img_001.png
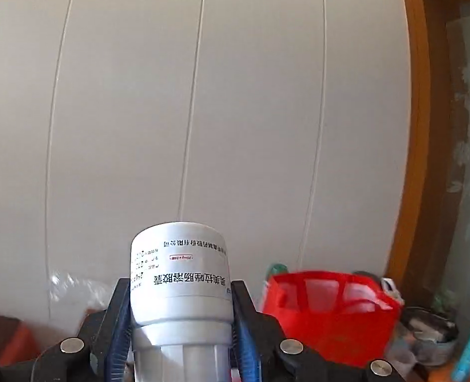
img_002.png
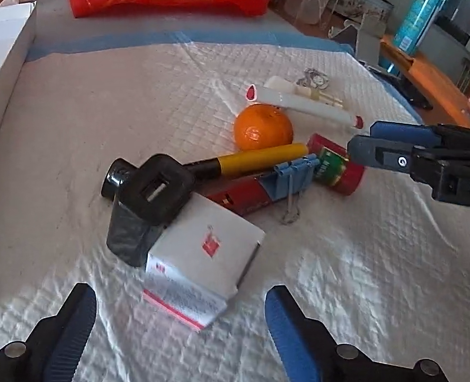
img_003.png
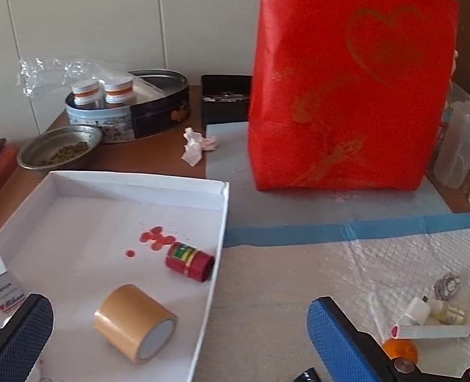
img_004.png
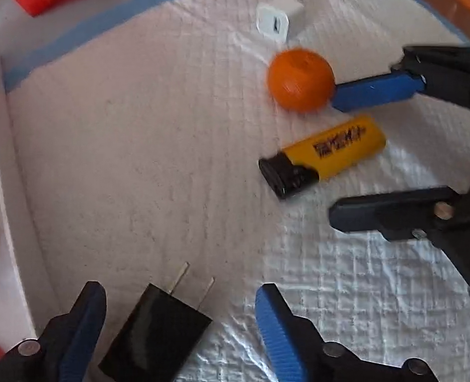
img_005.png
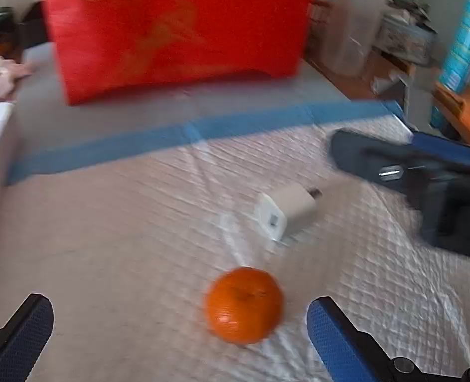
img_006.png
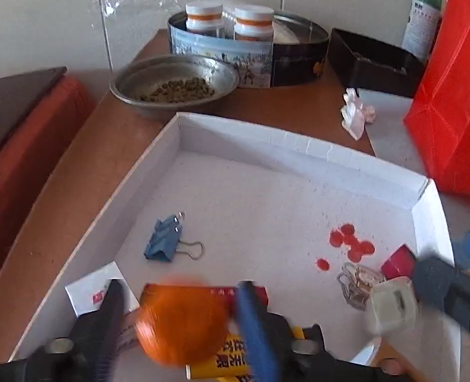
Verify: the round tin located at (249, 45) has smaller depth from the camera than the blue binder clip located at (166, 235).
No.
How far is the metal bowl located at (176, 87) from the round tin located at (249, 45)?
11.1 cm.
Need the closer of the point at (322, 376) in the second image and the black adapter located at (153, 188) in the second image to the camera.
The point at (322, 376) in the second image.
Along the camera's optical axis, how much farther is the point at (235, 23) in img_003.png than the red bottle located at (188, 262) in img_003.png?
39.3 cm.
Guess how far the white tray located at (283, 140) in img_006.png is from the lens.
26.9 cm.
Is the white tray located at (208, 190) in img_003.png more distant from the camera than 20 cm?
Yes.
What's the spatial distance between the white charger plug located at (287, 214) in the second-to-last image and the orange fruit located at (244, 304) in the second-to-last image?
6.6 cm.
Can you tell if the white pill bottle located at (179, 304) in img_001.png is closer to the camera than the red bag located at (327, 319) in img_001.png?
Yes.
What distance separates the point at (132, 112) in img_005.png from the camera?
27.5 cm.
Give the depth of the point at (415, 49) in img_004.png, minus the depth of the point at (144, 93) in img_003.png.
-39.1 cm.
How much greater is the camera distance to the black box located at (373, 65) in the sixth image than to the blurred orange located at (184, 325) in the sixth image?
29.4 cm.
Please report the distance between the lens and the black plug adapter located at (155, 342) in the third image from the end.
10.3 cm.
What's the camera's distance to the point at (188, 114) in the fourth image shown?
17.3 cm.
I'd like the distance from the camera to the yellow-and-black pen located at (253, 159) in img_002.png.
17.4 cm.
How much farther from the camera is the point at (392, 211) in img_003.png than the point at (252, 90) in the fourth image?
21.7 cm.
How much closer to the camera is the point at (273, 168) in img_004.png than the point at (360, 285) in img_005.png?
3.9 cm.
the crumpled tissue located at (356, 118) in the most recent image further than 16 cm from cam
Yes.
